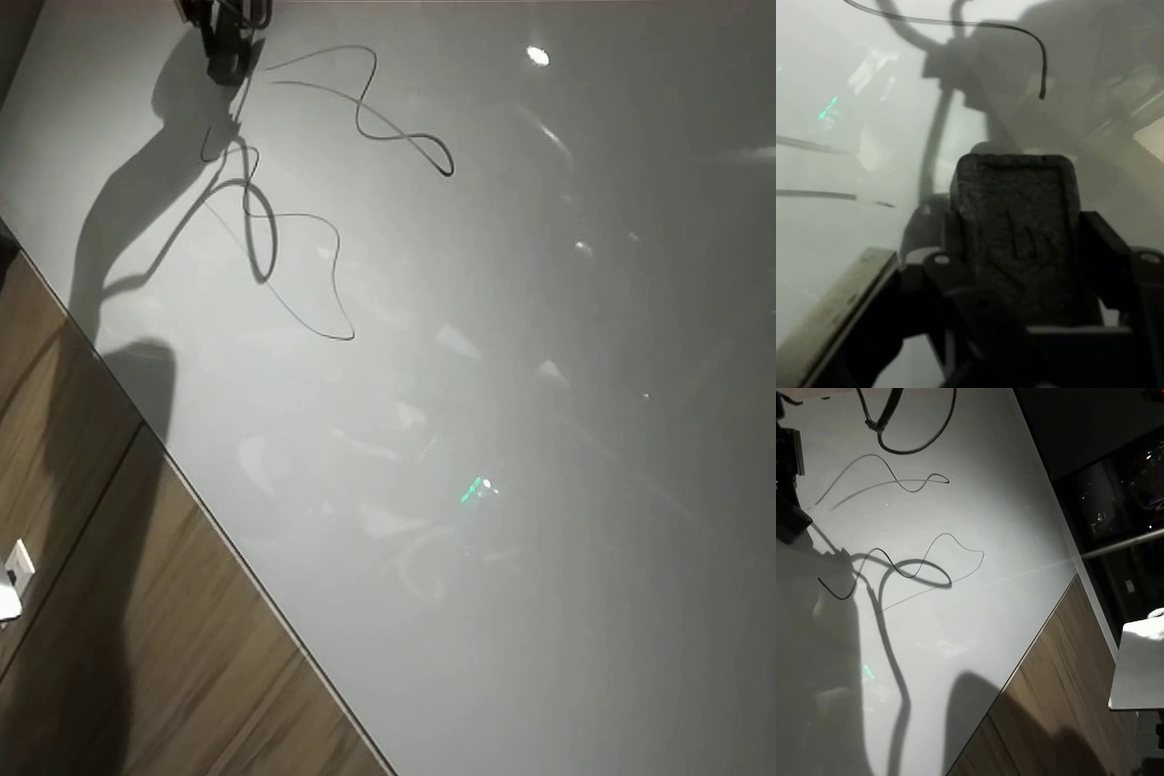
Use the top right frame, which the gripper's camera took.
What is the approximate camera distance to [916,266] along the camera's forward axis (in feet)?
0.415

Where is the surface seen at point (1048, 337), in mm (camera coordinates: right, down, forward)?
(18, 33, 95)

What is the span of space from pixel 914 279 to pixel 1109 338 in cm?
5.6

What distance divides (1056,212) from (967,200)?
3.5 cm

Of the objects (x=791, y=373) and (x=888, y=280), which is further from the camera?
(x=888, y=280)

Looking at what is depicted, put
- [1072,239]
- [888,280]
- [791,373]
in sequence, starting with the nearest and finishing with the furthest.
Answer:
[791,373] → [888,280] → [1072,239]

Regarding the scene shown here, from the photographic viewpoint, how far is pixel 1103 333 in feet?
0.317

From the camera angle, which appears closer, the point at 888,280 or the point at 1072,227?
the point at 888,280

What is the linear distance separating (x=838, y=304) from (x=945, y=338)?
31 mm

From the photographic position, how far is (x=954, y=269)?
11.8 centimetres

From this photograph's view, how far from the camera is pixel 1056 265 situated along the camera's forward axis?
0.148 metres

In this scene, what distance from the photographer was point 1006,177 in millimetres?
168

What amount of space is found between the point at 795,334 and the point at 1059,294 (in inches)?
3.43

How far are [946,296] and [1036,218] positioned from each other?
0.067 metres

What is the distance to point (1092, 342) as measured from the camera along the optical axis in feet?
0.307

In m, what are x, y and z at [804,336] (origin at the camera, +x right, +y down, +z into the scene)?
(-0.036, 0.031, 0.089)

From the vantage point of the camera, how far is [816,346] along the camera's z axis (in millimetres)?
86

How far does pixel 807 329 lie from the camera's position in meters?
0.091

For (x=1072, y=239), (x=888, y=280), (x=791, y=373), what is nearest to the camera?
(x=791, y=373)

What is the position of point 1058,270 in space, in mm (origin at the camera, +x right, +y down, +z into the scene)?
(31, 27, 147)

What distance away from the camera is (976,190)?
16.1cm

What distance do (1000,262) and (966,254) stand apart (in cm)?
1.2
